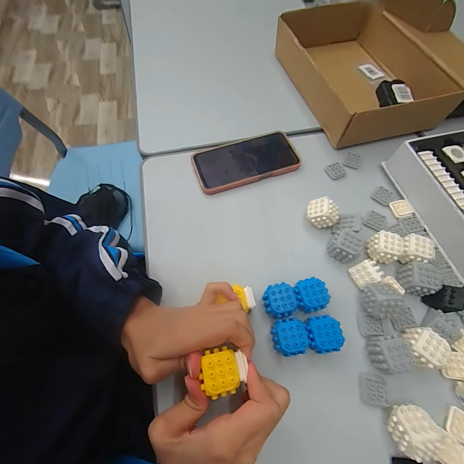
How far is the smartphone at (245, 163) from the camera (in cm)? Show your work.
Opposite edges: (196, 176), (294, 148)
Real size parallel to the image plane ≈ 16.8 cm
Size in pixels = √((294 − 196)² + (176 − 148)²) = 102 px
Focal length ≈ 240 px
Depth = focal length × real size ÷ size in pixels = 240 × 16.8 ÷ 102 = 39.5 cm
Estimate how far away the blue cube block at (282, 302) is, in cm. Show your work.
Opposite edges: (282, 282), (282, 318)
Real size parallel to the image plane ≈ 4.3 cm
Size in pixels = 318 − 282 = 36 px
Depth = focal length × real size ÷ size in pixels = 240 × 4.3 ÷ 36 = 28.7 cm
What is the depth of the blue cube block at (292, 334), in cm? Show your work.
Opposite edges: (289, 317), (289, 356)
Real size parallel to the image plane ≈ 4.4 cm
Size in pixels = 356 − 317 = 39 px
Depth = focal length × real size ÷ size in pixels = 240 × 4.4 ÷ 39 = 27.1 cm
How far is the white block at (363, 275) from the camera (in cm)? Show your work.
Opposite edges: (353, 281), (379, 266)
Real size parallel to the image plane ≈ 3.9 cm
Size in pixels = √((379 − 353)² + (281 − 266)²) = 30 px
Depth = focal length × real size ÷ size in pixels = 240 × 3.9 ÷ 30 = 31.2 cm
